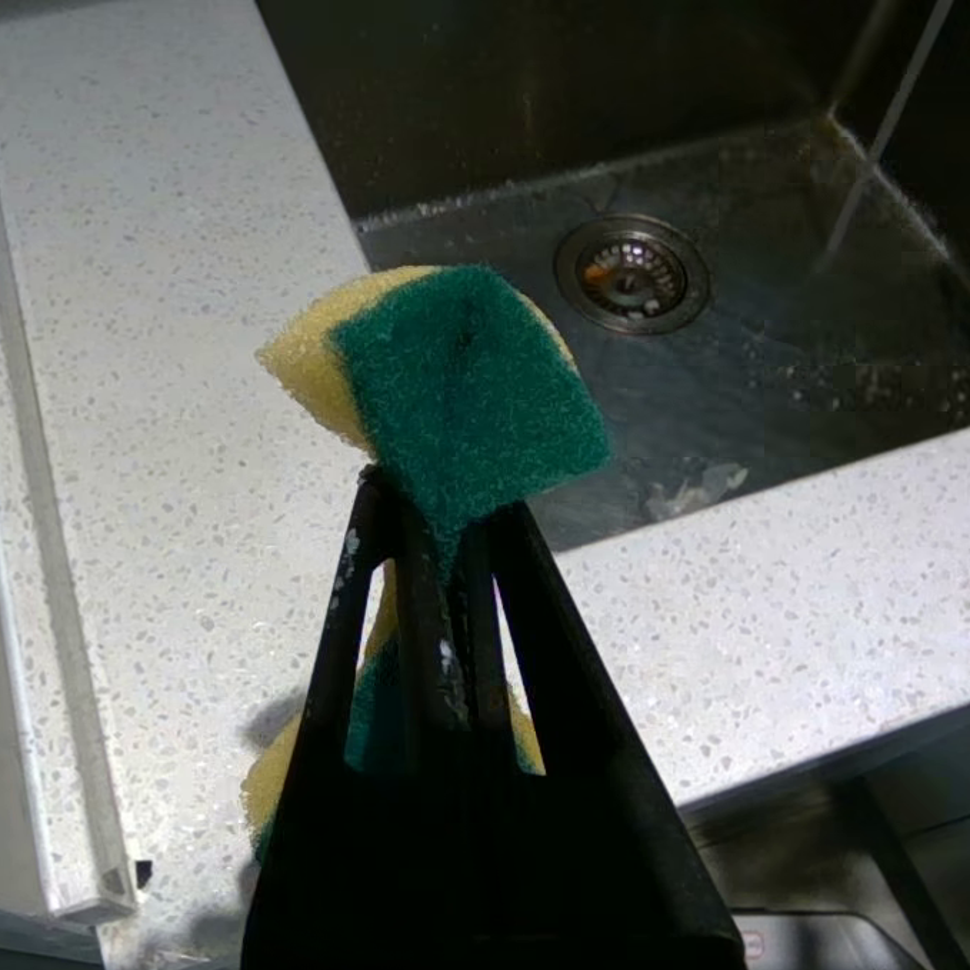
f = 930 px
From where the picture was taken, the drain is about 71.6 centimetres away.
The span of the drain from edge to edge is 11.7 centimetres.
